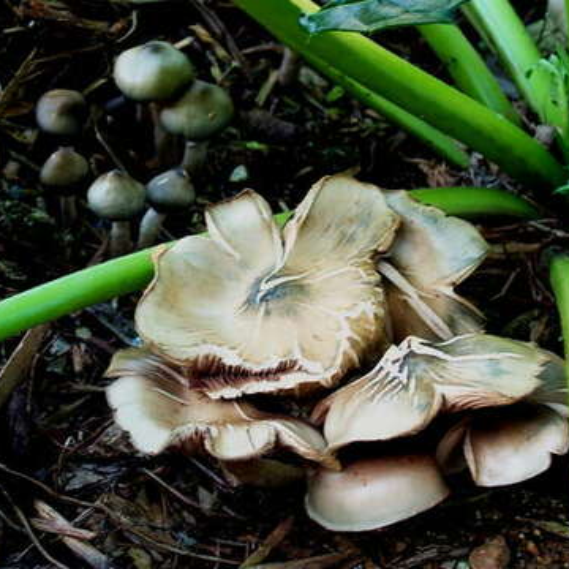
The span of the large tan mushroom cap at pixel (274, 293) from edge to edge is 72 millimetres.
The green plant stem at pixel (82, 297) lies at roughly 464 millimetres from the camera.
